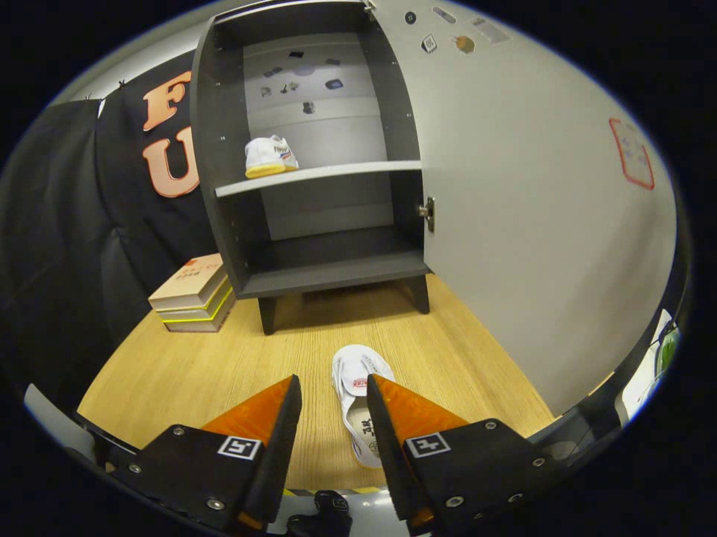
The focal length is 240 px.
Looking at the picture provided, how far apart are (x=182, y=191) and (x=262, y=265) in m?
0.532

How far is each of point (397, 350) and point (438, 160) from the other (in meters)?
0.316

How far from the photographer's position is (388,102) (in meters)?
0.435

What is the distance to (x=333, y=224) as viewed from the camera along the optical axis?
61.0 centimetres

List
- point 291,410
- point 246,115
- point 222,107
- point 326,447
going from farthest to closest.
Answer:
point 246,115
point 222,107
point 326,447
point 291,410

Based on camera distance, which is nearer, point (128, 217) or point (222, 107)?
point (222, 107)

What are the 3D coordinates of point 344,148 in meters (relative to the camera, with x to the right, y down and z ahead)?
(-0.026, -0.347, 0.549)

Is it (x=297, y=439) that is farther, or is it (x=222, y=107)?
(x=222, y=107)

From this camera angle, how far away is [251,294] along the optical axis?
0.360 meters

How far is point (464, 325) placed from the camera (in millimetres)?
373

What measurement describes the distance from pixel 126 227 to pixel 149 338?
57.9 cm

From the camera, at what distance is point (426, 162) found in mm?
325

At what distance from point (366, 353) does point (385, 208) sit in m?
0.438

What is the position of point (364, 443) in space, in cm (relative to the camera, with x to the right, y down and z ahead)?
(1.4, 20.2, 18.6)

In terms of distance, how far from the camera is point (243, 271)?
0.378m

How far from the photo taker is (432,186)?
1.068 feet

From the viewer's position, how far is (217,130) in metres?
0.301
